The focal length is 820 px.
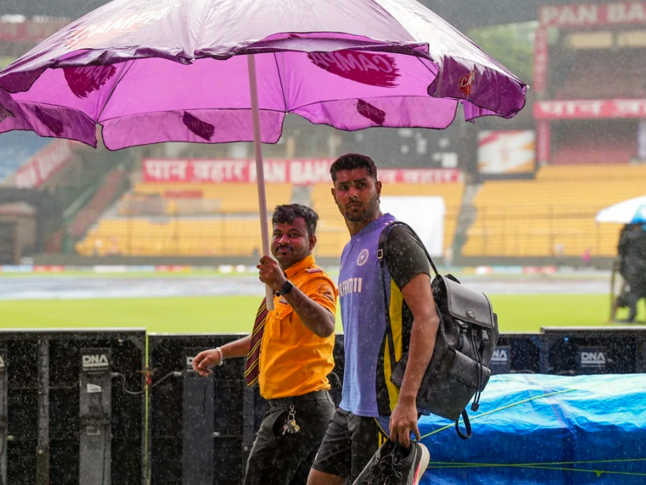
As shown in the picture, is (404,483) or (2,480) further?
(2,480)

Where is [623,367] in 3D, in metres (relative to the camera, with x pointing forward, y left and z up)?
(5.37, -1.99, -0.83)

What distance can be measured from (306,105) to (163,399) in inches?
85.7

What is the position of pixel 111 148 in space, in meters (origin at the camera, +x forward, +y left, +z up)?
(4.08, 1.05, 0.47)

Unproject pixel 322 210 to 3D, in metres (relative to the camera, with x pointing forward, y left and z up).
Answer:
(38.79, 0.01, 1.52)

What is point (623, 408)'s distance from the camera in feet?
13.6

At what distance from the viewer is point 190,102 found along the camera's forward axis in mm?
3945

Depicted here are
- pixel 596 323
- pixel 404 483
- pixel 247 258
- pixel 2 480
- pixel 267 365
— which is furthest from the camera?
pixel 247 258

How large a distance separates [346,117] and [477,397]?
1.80 m

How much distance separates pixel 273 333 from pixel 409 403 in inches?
41.7

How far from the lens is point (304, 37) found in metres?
2.45

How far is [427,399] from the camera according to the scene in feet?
8.49

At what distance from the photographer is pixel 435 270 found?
8.52 feet

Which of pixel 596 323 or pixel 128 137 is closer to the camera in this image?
pixel 128 137

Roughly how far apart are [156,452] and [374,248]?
2.94 m

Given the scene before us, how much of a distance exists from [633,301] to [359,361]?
1774cm

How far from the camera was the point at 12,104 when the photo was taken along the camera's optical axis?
3.01 metres

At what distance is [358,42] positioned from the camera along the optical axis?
246cm

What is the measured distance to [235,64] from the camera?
13.0 feet

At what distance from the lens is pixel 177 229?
36.8 metres

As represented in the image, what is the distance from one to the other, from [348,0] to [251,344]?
1.66 meters

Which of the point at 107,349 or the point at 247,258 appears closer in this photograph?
the point at 107,349

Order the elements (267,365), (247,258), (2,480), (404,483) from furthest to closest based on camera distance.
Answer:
(247,258), (2,480), (267,365), (404,483)
